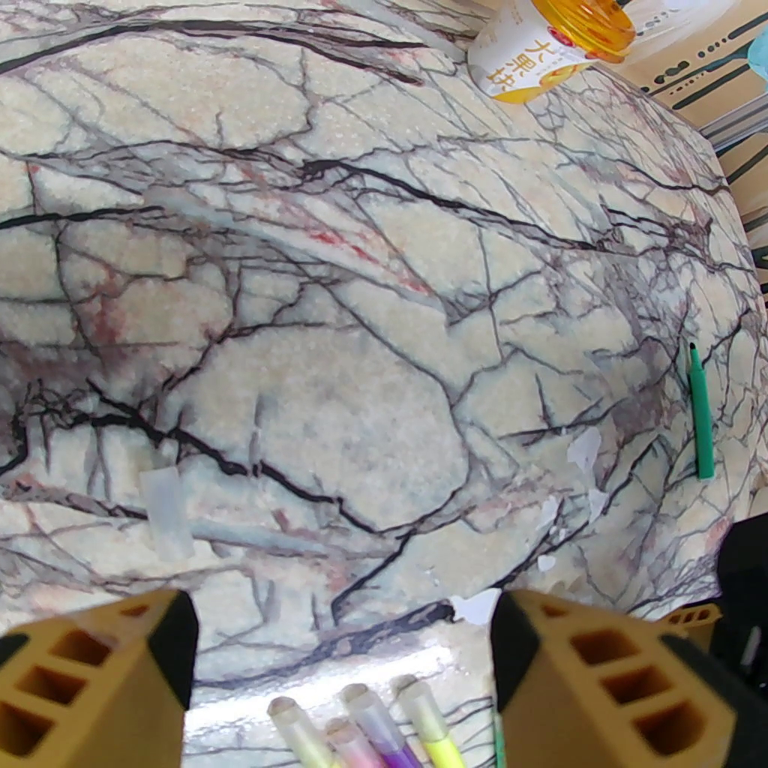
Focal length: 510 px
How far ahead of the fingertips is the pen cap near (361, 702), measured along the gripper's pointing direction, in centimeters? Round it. 4 cm
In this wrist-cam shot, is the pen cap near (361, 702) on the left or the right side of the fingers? Right
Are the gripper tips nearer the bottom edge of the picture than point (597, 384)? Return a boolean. True
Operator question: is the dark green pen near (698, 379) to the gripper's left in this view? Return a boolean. False
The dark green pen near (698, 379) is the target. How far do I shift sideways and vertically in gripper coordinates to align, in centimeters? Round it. Right by 31 cm, then down by 8 cm
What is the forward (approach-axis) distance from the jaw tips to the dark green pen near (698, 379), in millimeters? 226 mm
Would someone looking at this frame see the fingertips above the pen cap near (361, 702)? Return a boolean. True
